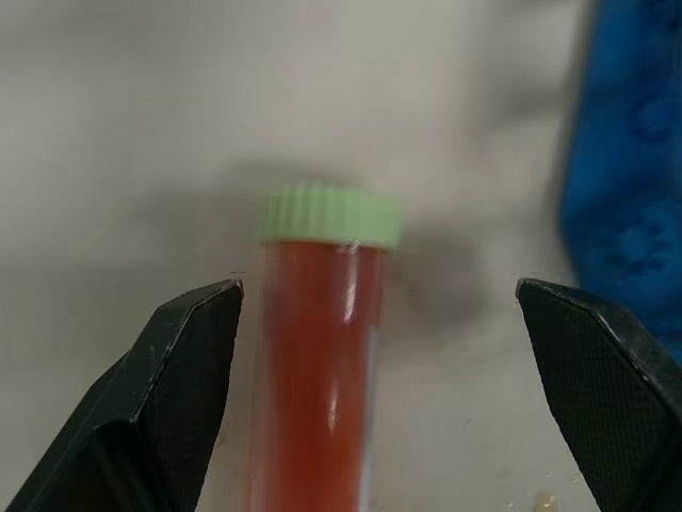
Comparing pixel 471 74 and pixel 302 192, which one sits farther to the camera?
pixel 471 74

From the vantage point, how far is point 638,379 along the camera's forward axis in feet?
0.201

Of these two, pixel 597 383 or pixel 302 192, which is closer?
pixel 597 383

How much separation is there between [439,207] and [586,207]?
0.126 ft

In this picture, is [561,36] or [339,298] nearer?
[339,298]

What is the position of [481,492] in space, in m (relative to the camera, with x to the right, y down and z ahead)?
(0.035, 0.060, 0.107)

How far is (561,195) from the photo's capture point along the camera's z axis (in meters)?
0.117

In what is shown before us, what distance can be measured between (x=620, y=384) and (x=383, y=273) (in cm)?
5.3

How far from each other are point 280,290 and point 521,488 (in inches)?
3.12

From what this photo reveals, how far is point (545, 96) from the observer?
0.392 feet

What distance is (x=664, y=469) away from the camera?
0.190ft

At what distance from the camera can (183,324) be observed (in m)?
0.070

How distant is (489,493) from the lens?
0.107 meters

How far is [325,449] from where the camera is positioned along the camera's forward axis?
3.54 inches

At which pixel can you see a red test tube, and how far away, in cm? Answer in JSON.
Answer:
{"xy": [320, 364], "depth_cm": 9.0}

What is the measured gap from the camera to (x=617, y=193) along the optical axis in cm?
10.8

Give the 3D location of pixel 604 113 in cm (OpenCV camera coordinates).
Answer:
(7.1, -3.9, 11.3)

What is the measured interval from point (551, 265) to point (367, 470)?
0.072 m
